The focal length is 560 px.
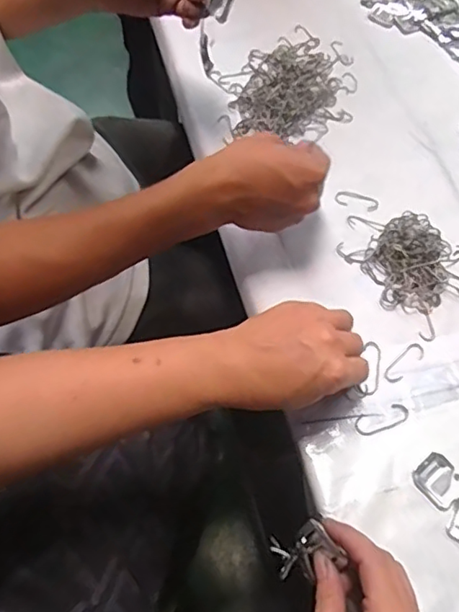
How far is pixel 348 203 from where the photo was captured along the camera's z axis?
1.799ft

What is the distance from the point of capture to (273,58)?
65.7 centimetres

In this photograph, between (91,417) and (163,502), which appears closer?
(91,417)

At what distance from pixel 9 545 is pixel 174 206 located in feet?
0.930

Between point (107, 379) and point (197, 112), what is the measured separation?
1.245 feet

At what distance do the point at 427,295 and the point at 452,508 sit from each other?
6.92 inches

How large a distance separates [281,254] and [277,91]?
221 mm

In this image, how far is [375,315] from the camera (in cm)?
48.9

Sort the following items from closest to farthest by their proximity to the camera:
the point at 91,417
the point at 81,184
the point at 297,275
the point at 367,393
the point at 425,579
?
the point at 91,417 < the point at 425,579 < the point at 367,393 < the point at 297,275 < the point at 81,184

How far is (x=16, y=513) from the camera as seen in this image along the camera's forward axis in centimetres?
46.4

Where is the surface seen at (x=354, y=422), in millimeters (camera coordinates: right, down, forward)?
(98, 91, 441)

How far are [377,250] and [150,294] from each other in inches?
9.07

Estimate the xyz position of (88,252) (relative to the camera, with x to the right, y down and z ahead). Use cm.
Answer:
(-10.0, -3.8, 39.9)

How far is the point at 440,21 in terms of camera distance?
0.689 m

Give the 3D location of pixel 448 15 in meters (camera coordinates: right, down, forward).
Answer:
(0.281, -0.373, 0.692)

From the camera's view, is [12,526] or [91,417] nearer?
[91,417]

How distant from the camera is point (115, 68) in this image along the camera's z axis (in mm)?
1994

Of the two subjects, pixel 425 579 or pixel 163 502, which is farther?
pixel 163 502

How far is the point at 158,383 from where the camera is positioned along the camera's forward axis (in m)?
0.359

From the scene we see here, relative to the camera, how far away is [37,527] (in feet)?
1.476

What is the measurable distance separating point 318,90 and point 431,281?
0.901 feet

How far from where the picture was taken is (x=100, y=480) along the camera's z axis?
48.7cm

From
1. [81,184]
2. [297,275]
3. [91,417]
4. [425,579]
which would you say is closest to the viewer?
[91,417]
